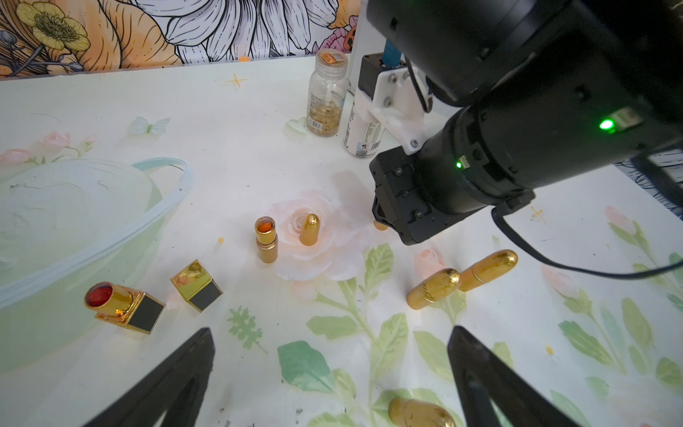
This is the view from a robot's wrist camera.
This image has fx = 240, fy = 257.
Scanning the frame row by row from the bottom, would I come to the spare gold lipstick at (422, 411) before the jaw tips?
Yes.
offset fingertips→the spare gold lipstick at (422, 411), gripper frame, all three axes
Travel 5.6 centimetres right, 9.1 centimetres down and 1.9 centimetres forward.
